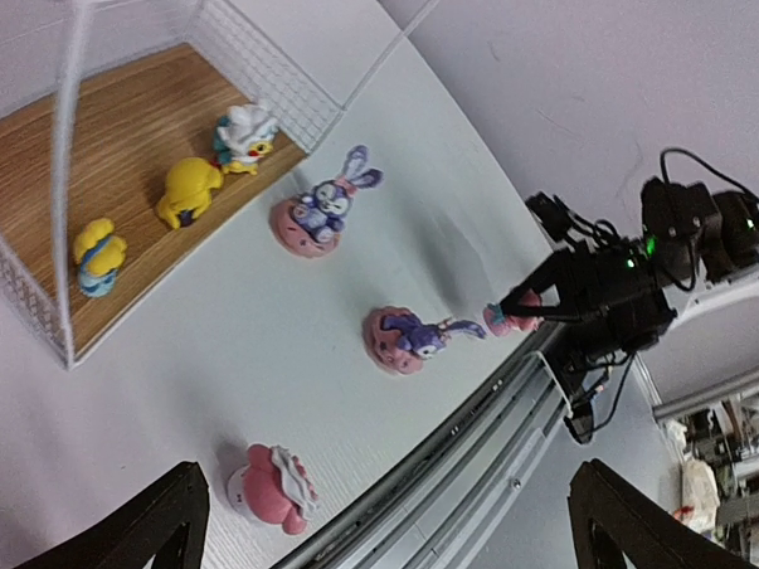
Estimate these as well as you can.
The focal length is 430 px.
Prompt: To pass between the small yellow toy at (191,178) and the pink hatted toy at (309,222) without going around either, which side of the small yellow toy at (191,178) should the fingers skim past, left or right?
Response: Right

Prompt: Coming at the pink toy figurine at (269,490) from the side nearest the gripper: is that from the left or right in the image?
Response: Right

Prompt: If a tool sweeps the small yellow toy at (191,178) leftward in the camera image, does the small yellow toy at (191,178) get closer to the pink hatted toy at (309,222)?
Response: No

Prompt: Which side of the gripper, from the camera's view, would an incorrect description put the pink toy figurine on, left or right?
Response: Right

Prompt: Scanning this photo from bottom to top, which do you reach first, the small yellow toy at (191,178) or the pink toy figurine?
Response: The pink toy figurine

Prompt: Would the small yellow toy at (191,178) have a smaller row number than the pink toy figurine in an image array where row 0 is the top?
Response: Yes

